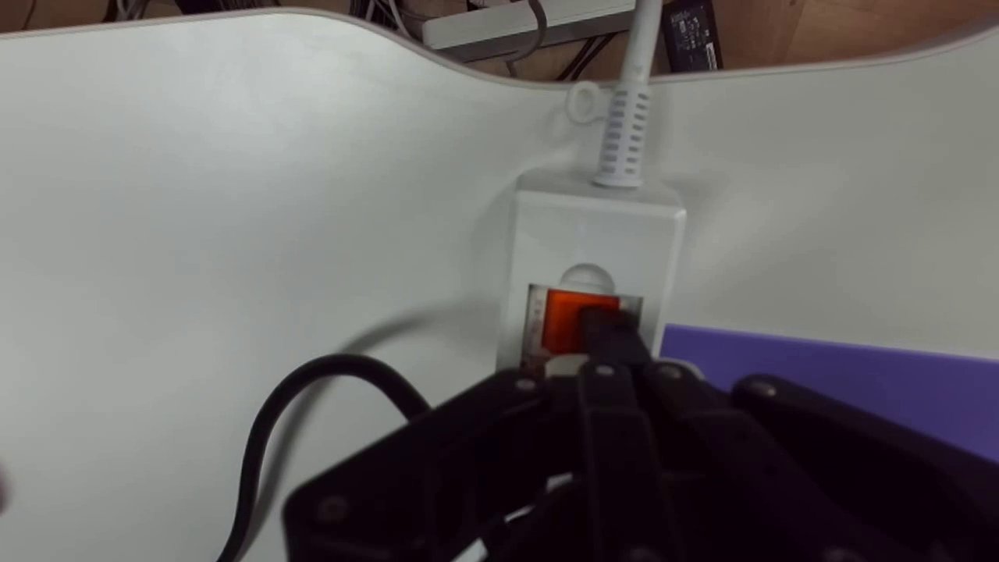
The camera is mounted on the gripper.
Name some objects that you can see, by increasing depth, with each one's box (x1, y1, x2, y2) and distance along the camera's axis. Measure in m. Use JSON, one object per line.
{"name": "white switch box", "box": [497, 170, 686, 368], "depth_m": 0.158}
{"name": "purple mat", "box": [661, 325, 999, 461], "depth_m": 0.209}
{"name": "black power adapter", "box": [660, 0, 723, 73], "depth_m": 0.814}

